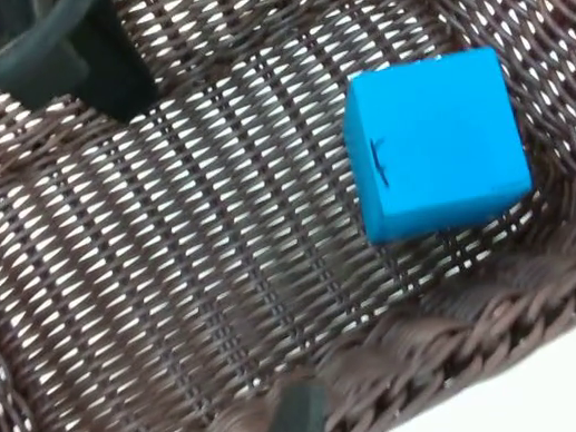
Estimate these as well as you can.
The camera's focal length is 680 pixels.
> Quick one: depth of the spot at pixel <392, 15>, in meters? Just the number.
0.383
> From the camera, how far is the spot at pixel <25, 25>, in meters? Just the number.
0.185
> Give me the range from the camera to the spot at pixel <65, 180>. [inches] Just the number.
14.3
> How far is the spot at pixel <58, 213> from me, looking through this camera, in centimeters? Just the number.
36.0
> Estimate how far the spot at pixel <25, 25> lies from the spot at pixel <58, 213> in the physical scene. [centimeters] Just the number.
18.9
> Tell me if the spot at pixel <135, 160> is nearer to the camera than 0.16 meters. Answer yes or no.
no
